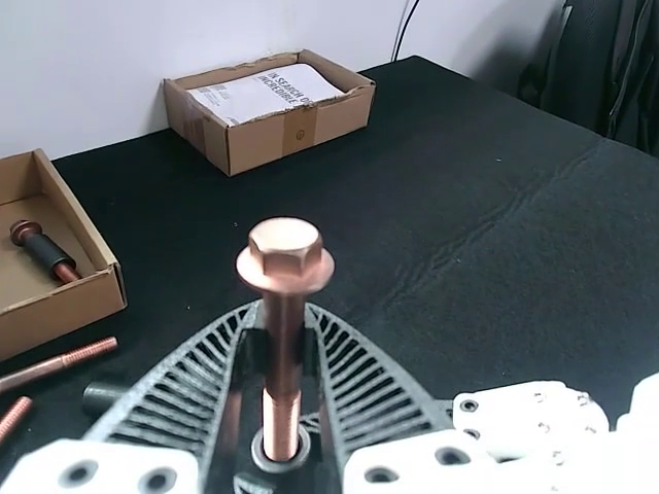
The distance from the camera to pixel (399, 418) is 9.0 centimetres.
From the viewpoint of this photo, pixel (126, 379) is 28.0 centimetres away.
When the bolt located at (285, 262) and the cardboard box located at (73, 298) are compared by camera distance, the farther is the cardboard box.
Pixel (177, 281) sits 34.8 centimetres from the camera.
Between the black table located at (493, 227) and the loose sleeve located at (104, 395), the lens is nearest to the loose sleeve.
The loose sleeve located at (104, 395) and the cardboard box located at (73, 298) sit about 6.3 centimetres from each other.
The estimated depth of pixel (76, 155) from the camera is 45.9 centimetres.
